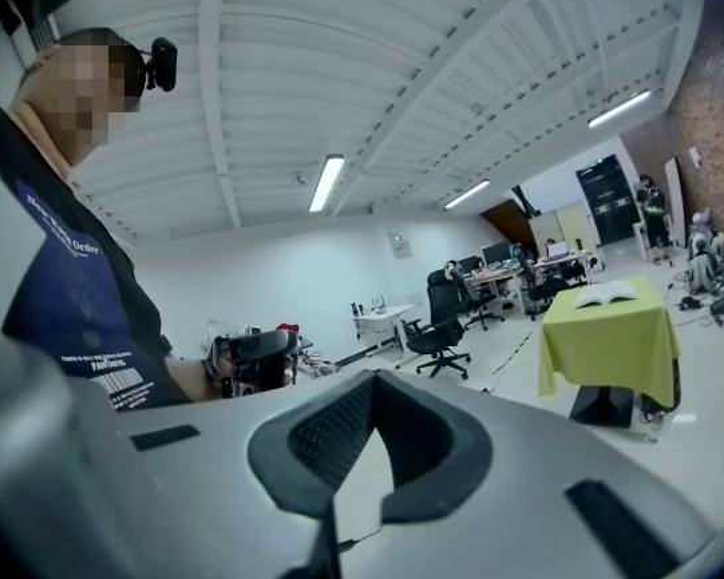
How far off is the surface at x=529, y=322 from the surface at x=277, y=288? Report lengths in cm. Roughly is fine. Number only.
389
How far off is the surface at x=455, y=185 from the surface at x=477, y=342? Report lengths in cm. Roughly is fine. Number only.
340
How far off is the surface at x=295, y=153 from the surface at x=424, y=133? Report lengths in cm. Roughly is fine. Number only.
168
